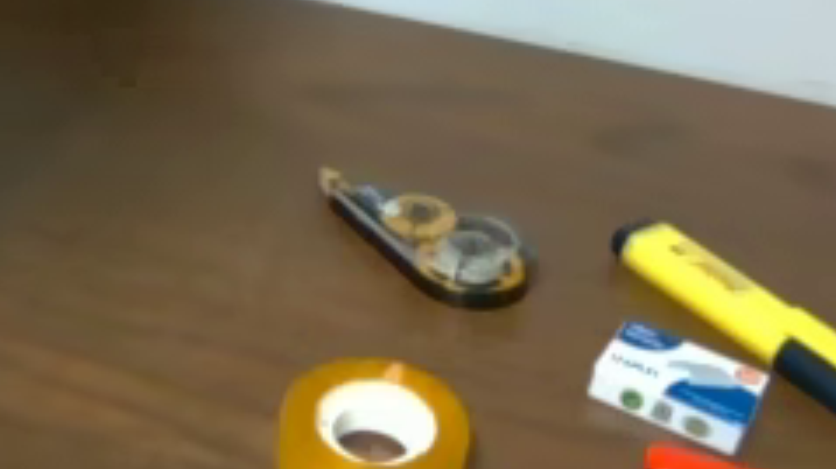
Could you tell me how long the box located at column 669, row 379 is in the real world (cm)?
5.3
